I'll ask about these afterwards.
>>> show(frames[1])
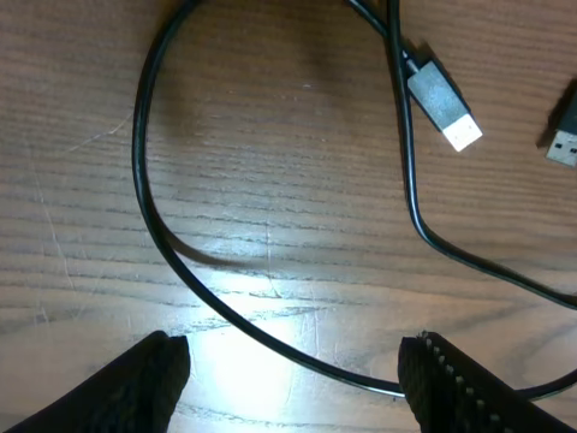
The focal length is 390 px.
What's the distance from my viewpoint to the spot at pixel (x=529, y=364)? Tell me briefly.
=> Looks like 21.9 cm.
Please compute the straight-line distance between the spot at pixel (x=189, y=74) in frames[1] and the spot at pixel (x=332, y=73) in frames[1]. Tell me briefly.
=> About 5.3 cm.
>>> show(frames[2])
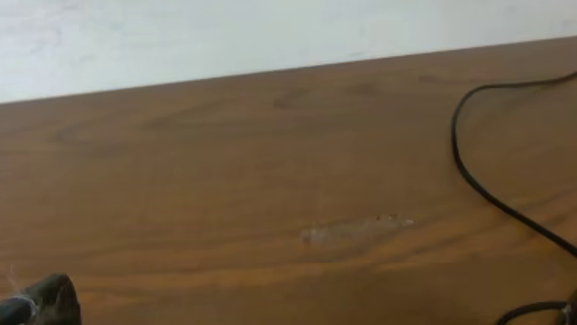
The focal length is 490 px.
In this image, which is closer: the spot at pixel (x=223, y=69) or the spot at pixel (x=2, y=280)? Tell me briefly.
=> The spot at pixel (x=2, y=280) is nearer.
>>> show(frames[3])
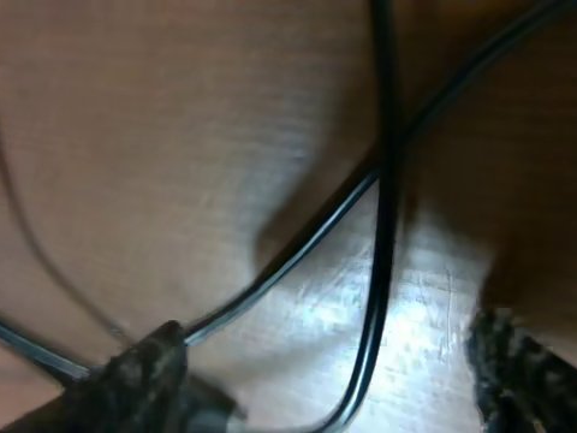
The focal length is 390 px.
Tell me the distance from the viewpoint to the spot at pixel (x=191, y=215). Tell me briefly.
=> 12.1 cm from the camera.
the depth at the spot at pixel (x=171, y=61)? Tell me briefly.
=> 10.8 cm or so.
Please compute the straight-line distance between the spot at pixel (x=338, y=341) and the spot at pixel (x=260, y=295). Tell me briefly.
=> Somewhere around 2.7 cm.
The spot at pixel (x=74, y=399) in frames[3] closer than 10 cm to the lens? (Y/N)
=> Y.
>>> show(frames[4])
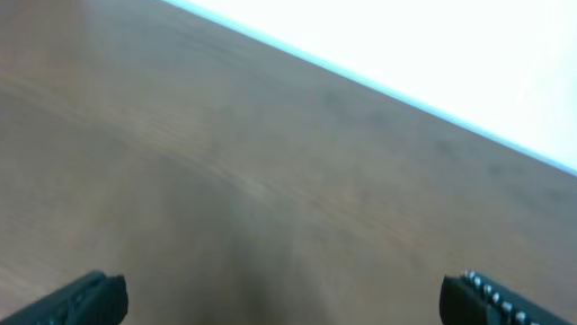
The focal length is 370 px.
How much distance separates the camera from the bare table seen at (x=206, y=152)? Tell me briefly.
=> That's 42.0 cm.
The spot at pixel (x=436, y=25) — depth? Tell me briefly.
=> The spot at pixel (x=436, y=25) sits about 56.1 cm away.
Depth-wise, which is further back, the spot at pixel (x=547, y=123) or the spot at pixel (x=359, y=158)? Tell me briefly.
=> Looks like the spot at pixel (x=547, y=123).
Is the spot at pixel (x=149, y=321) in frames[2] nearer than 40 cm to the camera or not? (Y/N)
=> Y.
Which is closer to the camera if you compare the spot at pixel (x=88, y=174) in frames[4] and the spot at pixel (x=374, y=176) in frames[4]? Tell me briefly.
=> The spot at pixel (x=88, y=174) in frames[4], by the look of it.
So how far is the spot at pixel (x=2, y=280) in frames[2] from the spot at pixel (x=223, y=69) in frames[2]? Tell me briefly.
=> ~33.8 cm
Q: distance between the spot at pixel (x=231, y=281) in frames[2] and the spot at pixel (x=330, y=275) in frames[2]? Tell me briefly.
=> About 6.6 cm, straight-line.
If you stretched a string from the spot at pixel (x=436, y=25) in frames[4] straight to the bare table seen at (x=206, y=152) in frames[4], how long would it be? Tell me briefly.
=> Roughly 40.4 cm.
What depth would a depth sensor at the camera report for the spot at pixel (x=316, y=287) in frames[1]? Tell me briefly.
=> 17.9 cm from the camera.
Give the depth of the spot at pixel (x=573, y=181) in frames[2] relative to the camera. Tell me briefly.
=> The depth is 37.7 cm.
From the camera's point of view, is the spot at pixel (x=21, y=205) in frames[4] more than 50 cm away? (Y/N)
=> N.
